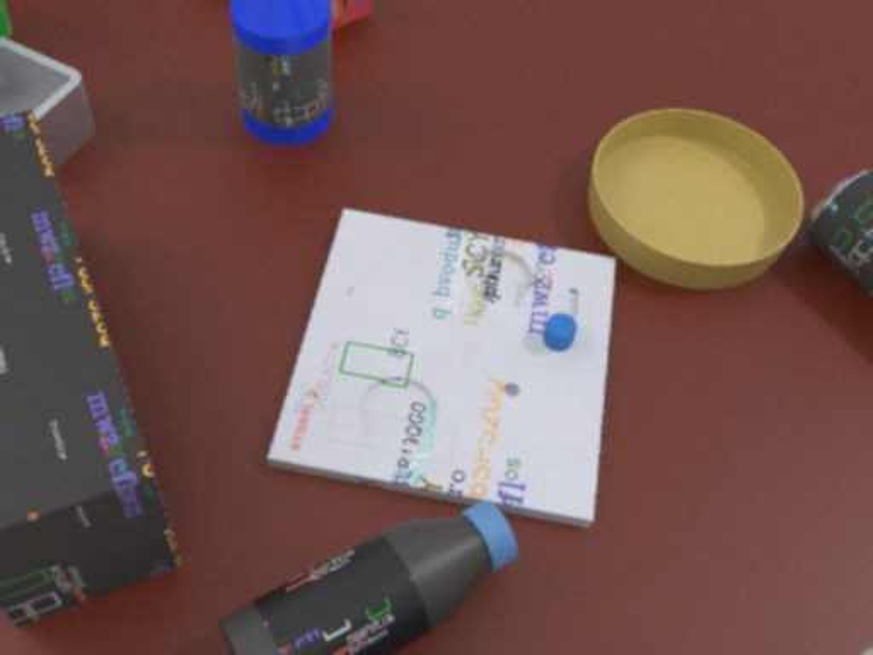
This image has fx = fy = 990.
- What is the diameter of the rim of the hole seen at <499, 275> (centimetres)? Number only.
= 3.9
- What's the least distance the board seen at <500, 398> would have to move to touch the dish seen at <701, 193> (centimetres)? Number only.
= 0.8
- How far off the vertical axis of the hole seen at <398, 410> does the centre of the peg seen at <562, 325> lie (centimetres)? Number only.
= 9.9
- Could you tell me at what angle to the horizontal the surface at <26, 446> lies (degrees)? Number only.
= 0
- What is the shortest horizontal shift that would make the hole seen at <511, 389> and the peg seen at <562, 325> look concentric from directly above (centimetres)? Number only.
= 4.3
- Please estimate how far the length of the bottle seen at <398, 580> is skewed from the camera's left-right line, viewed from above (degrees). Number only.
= 31
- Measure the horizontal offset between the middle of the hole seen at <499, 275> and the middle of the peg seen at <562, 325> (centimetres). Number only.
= 5.2
